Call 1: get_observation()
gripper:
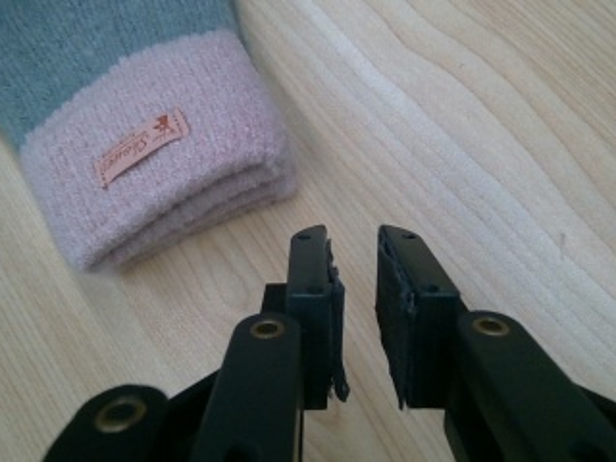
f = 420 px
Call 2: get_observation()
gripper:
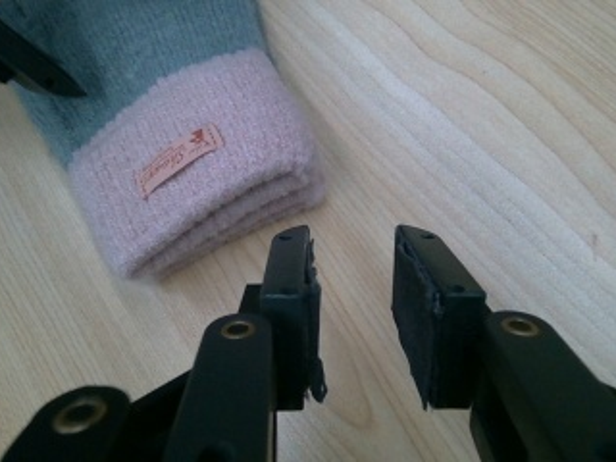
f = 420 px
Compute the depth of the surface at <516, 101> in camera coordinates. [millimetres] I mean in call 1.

160 mm

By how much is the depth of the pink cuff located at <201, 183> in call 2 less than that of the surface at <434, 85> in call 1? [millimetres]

26 mm

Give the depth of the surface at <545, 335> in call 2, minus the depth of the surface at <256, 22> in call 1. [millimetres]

-107 mm

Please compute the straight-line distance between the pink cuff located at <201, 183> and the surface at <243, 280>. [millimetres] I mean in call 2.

41 mm

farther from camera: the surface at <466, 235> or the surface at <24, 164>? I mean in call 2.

The surface at <24, 164>

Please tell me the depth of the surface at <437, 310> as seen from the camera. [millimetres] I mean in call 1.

72 mm

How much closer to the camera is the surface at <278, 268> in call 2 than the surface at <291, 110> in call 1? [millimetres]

81 mm

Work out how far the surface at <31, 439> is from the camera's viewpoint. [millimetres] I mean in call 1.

146 mm

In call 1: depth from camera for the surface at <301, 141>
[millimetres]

161 mm

